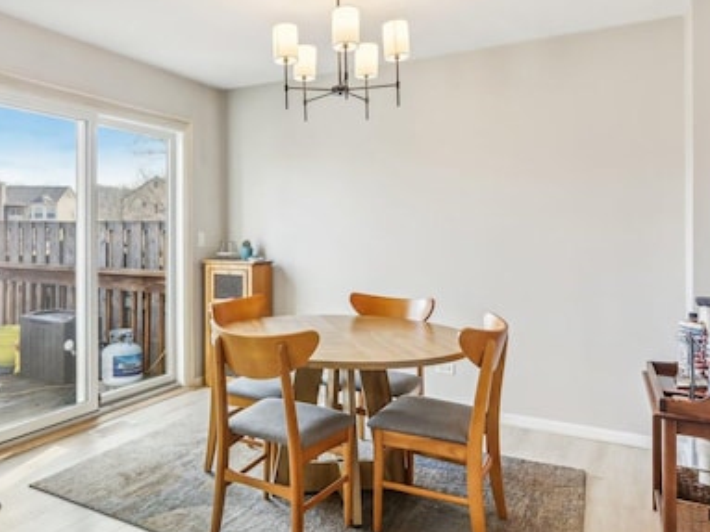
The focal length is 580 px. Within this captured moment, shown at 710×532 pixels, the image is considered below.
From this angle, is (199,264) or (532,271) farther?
(199,264)

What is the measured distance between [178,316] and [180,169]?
1.18m

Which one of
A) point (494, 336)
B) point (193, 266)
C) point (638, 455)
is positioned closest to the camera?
point (494, 336)

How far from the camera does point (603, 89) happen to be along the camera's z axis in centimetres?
375

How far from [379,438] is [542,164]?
7.38ft

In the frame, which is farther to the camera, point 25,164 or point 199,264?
point 199,264

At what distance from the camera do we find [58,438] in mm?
3370

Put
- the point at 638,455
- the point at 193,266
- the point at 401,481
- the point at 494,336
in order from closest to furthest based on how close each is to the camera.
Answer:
the point at 494,336, the point at 401,481, the point at 638,455, the point at 193,266

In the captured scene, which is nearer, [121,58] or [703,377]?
[703,377]

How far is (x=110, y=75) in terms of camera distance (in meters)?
3.73

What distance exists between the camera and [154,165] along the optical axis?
4.37 m

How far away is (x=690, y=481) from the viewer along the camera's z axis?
259cm

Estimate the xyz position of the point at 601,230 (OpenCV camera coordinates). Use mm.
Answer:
(1462, -225, 3817)

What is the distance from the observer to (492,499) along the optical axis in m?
2.95

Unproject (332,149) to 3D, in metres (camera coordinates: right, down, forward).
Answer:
(-0.19, -0.91, 4.51)

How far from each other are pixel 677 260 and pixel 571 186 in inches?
27.6

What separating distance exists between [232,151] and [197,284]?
3.93ft

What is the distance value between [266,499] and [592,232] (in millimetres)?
2503

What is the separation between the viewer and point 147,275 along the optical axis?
14.4 feet

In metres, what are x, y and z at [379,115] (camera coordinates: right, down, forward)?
(0.16, -1.11, 4.33)

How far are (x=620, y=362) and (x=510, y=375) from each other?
632 millimetres

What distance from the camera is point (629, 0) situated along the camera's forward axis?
329 centimetres

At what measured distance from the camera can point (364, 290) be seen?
4480 mm
